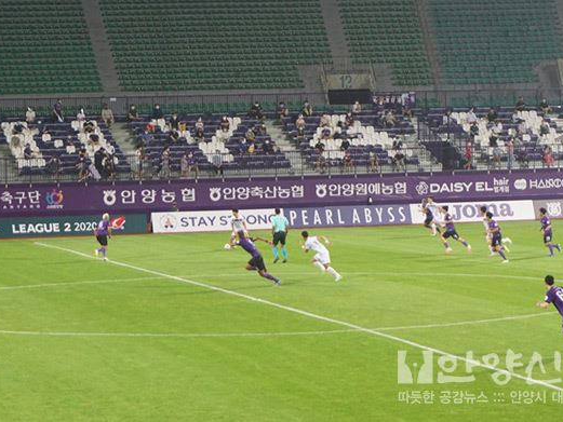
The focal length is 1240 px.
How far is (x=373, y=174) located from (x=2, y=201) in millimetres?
20500

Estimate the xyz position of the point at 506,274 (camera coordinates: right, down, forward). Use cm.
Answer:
(731, 207, 4041)

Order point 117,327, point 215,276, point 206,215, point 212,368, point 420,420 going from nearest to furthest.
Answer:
point 420,420, point 212,368, point 117,327, point 215,276, point 206,215

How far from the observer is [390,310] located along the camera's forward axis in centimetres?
3216

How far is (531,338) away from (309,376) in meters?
6.12

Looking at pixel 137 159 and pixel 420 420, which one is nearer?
pixel 420 420

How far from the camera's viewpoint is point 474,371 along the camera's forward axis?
23252mm

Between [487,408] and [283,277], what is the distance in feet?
68.1

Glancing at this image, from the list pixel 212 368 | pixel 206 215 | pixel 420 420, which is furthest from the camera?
pixel 206 215

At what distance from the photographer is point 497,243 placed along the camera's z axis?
4591cm

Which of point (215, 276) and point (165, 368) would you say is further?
point (215, 276)

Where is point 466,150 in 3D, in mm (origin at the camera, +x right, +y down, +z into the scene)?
(11097, -3634, 74630)

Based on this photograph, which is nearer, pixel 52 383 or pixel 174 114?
pixel 52 383

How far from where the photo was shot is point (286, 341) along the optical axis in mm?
27344

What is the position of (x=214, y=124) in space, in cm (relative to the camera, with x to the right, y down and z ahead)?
(-414, -534, 7675)

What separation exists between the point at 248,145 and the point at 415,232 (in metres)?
16.2

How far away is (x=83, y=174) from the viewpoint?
6700 centimetres

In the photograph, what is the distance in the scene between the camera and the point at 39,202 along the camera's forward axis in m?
64.9

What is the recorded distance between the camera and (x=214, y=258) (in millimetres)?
48405

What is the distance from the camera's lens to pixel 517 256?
4707cm

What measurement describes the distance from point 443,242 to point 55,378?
27998mm

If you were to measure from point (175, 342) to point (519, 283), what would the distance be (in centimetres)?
1404

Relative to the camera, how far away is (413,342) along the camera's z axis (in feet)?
87.7
